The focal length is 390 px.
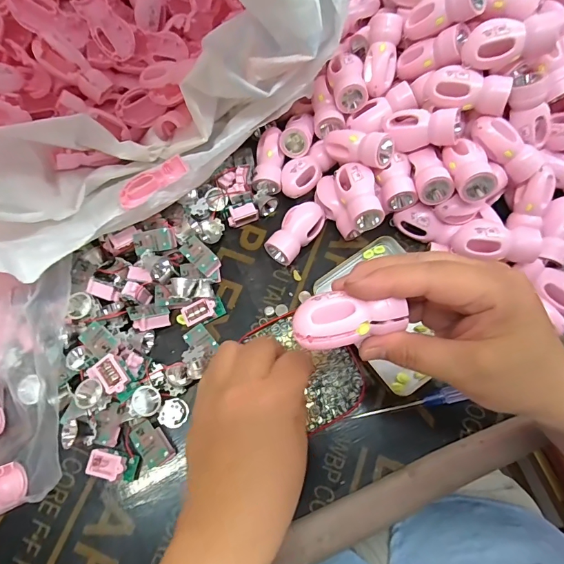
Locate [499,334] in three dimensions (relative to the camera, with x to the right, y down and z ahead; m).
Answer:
(0.116, 0.028, 0.210)

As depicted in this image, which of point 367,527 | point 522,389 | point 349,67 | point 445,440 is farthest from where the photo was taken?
point 349,67

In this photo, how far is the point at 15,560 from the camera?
294 mm

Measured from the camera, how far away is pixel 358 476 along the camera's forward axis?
1.041 feet

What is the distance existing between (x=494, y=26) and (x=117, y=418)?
1.429 ft

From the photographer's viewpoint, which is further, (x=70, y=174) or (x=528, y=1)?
(x=70, y=174)

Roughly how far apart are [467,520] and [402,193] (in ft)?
0.979

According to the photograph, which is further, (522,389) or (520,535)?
(520,535)

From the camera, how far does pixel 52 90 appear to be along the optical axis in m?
0.368

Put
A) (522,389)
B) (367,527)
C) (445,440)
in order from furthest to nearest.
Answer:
(445,440), (367,527), (522,389)

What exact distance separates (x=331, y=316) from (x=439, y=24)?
288mm

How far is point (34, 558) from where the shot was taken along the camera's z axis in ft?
0.974

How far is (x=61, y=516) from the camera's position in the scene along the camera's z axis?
0.307m

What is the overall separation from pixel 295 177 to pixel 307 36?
4.98 inches

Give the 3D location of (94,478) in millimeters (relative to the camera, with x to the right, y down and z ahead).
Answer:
(-148, 155, 313)

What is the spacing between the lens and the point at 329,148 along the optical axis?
380 mm

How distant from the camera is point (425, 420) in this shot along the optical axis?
0.332 metres

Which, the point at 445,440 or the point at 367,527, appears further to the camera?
the point at 445,440

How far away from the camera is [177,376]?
337 millimetres

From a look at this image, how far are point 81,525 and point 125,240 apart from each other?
23.2cm

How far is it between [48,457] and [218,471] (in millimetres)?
173

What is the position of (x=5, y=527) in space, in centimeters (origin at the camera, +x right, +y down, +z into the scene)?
(-21.1, 18.8, 30.2)

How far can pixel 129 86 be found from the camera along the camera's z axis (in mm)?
394
